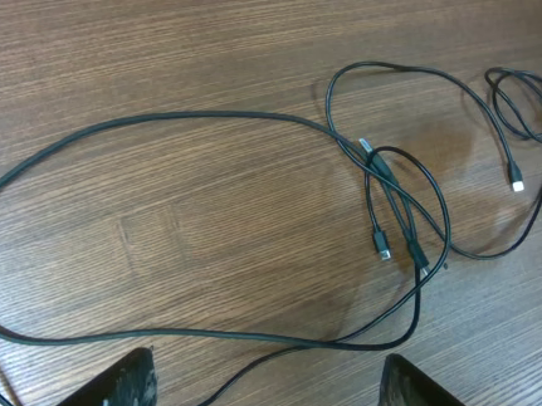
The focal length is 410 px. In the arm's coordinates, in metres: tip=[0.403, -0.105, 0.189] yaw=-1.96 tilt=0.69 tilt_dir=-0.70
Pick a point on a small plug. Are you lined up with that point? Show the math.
Small plug: at (380, 239)
Spot straight below the gripper: (204, 330)
Error right in the image: about 0.143 m
Error up in the image: about 0.071 m
Image right, in the arm's axes = (cos(yaw), sin(yaw)) = (cos(-1.96), sin(-1.96)) = (-0.379, -0.925)
Image up, in the arm's axes = (-sin(yaw), cos(yaw)) = (0.925, -0.379)
Move = error right * image right + error up * image up = 0.143 * (-0.379, -0.925) + 0.071 * (0.925, -0.379) = (0.011, -0.159) m
Target = tip + move = (0.403, -0.105) + (0.011, -0.159) = (0.414, -0.264) m
Length of the move = sqrt(0.011^2 + (-0.159)^2) = 0.159 m
Lined up (within 0.02 m)? 0.159 >= 0.02, so no
